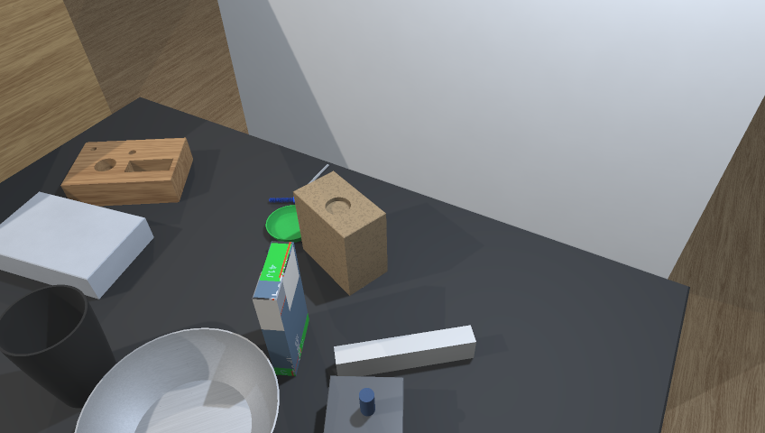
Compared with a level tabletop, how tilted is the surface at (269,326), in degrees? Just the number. 90
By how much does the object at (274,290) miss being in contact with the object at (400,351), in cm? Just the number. 3.0
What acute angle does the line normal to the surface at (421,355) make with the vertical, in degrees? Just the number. 90
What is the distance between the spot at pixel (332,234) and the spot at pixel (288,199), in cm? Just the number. 14.0
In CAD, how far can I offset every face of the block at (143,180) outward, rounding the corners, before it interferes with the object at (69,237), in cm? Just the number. 1.2
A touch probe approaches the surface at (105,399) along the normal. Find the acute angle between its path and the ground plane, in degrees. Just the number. 31
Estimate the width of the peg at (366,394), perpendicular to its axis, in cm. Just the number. 1.0
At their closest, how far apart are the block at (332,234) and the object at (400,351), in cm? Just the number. 6.5
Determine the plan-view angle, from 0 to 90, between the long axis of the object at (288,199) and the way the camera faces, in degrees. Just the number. 89
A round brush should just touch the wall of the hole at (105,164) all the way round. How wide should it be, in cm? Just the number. 2.3
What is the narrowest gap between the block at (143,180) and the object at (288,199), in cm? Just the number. 10.0
